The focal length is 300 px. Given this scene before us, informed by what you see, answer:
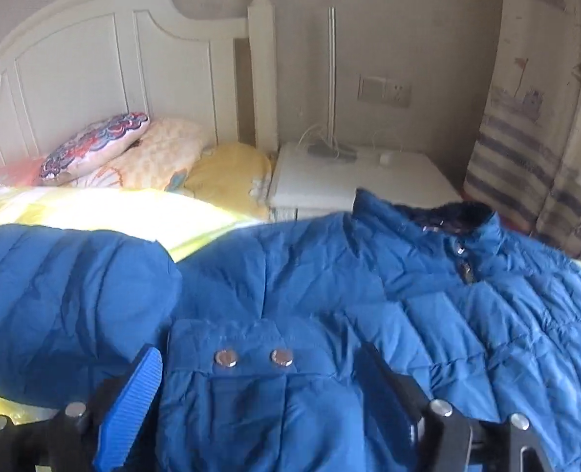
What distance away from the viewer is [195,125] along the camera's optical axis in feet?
2.959

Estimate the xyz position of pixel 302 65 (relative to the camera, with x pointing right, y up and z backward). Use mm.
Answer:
(49, 536, -841)

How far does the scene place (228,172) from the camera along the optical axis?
791 mm

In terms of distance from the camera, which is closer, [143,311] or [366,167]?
[143,311]

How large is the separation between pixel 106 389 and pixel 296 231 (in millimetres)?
240

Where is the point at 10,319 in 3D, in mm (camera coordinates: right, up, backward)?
(-214, -58, -151)

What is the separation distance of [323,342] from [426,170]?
838 mm

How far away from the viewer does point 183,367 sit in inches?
5.74

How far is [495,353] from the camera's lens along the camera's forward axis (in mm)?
170

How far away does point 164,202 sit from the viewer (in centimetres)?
35.5

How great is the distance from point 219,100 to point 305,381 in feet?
3.030

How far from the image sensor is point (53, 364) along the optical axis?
134 mm

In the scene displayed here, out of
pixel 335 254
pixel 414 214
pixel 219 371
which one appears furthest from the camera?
pixel 414 214

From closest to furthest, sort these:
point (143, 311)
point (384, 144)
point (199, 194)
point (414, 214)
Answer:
point (143, 311) → point (414, 214) → point (199, 194) → point (384, 144)

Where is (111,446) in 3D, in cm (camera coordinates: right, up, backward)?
(-4.6, -5.4, -5.4)

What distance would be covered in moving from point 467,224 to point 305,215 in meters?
0.425

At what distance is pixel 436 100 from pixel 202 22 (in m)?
0.776

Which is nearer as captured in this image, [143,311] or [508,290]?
[143,311]

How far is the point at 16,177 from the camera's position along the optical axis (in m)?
0.777

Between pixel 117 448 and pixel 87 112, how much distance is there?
1216mm

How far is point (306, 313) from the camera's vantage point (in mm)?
220

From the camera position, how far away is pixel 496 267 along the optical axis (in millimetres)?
254

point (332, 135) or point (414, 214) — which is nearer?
point (414, 214)
